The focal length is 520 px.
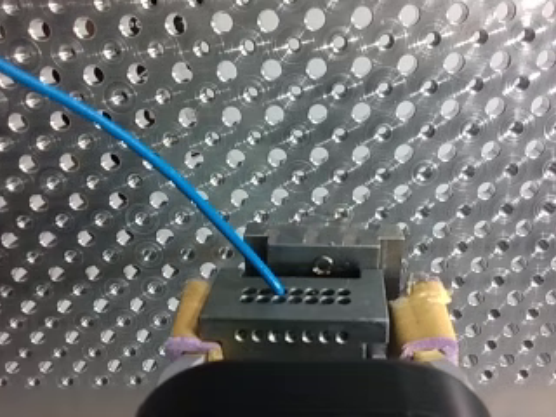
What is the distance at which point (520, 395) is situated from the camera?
303 mm

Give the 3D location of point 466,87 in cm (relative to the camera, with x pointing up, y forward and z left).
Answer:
(5.7, 24.4, -8.9)

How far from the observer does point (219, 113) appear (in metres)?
0.256

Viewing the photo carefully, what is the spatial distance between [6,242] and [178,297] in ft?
0.308

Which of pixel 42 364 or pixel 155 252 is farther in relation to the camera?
pixel 42 364

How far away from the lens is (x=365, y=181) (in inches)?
10.36

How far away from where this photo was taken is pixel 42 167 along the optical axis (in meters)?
0.272

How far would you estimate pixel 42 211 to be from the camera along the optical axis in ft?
0.918

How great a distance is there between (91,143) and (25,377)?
149 mm

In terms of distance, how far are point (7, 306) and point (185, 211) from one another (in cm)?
11.6

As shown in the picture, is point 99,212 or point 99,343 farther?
point 99,343

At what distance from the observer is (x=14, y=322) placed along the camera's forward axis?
305 millimetres

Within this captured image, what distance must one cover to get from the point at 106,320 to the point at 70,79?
13.2 cm

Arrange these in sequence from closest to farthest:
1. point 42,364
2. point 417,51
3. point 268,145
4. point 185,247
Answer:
1. point 417,51
2. point 268,145
3. point 185,247
4. point 42,364

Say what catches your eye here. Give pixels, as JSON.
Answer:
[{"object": "dark connector", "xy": [294, 315]}, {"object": "grey holder", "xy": [332, 249]}]

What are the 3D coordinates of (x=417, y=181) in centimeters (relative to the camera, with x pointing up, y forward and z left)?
(1.4, 26.1, -7.1)

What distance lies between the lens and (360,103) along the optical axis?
250 mm

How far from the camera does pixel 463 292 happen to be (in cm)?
28.1
